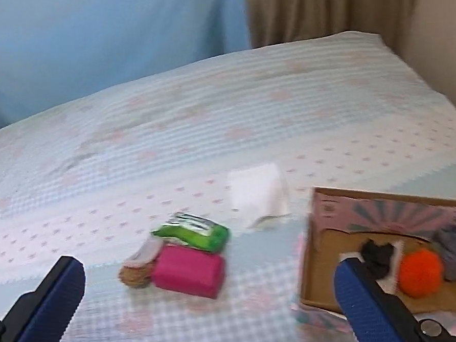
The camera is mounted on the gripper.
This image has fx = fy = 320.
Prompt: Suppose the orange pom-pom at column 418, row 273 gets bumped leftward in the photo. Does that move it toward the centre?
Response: yes

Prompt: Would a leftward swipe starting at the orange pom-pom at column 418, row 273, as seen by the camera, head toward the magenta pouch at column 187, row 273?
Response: yes

